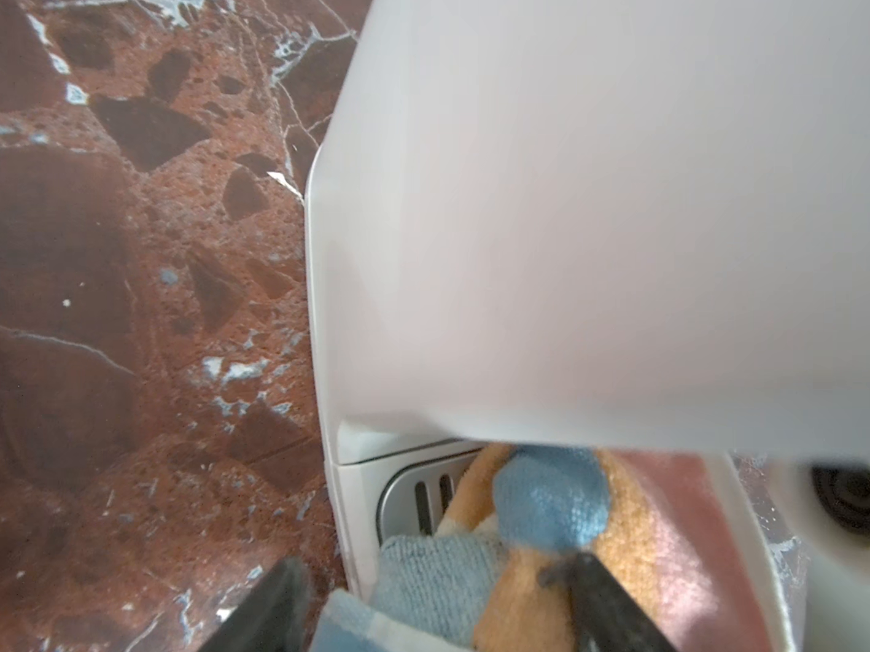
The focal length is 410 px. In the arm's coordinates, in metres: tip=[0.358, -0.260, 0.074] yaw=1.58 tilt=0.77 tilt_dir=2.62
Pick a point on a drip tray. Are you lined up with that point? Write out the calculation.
Drip tray: at (411, 493)
Going straight down, the gripper lands at: (437, 576)
Error right in the image ≈ 0.016 m (measured parallel to the ground, though from here the point appears left of the landing spot)
Error up in the image ≈ 0.009 m
Image right, in the arm's axes = (cos(yaw), sin(yaw)) = (cos(1.58), sin(1.58)) = (-0.009, 1.000)
Image up, in the arm's axes = (-sin(yaw), cos(yaw)) = (-1.000, -0.009)
Move = error right × image right + error up × image up = 0.016 × (-0.009, 1.000) + 0.009 × (-1.000, -0.009) = (-0.009, 0.016) m
Goal = tip + move = (0.358, -0.260) + (-0.009, 0.016) = (0.349, -0.244) m
Length of the move = √((-0.009)² + 0.016²) = 0.018 m
Lined up (within 0.02 m)? 0.018 < 0.02, so yes
